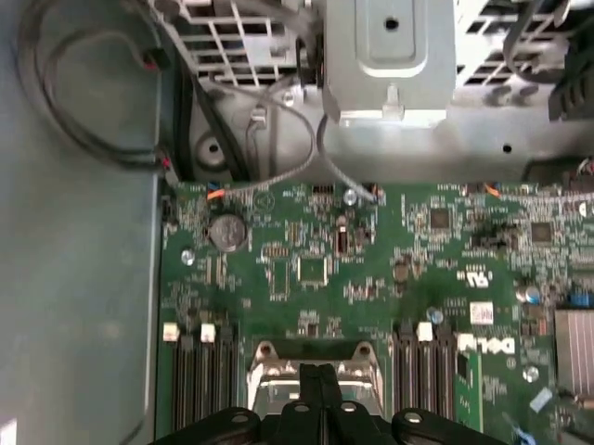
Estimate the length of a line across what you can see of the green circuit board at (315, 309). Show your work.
Physical span ~ 22.5 cm
Edge pixels: (160, 307), (553, 314)
Apparent span = sqrt((553 - 160)**2 + (314 - 307)**2) = 393 px
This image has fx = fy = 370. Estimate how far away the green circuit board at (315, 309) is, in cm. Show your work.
Distance from the camera = focal length * physical span / apparent span = 370 * 22.5 / 393 = 21.2 cm
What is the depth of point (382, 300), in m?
0.21
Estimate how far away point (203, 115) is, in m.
0.24
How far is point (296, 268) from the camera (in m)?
0.21
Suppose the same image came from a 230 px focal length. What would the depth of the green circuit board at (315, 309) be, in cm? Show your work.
Distance from the camera = focal length * physical span / apparent span = 230 * 22.5 / 393 = 13.2 cm
